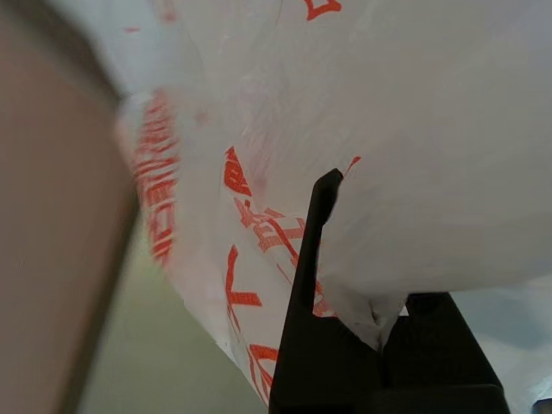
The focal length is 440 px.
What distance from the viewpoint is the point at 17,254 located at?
384 millimetres

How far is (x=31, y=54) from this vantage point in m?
0.388

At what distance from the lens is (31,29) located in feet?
1.255

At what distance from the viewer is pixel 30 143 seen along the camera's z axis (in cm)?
39.3

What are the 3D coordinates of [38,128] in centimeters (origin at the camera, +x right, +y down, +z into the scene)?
(-20.7, -6.9, 39.9)

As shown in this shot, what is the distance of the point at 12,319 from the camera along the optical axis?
381 millimetres

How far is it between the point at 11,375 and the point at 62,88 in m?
0.253

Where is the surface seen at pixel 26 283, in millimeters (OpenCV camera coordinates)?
(-212, 65, 391)

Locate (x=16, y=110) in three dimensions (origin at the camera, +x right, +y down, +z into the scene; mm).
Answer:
(-215, -81, 381)

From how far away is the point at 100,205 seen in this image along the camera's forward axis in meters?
0.455

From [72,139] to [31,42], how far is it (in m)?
0.090

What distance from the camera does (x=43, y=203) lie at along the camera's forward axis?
40.6cm

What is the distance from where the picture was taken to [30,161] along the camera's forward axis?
0.393m

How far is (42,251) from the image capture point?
1.327 ft
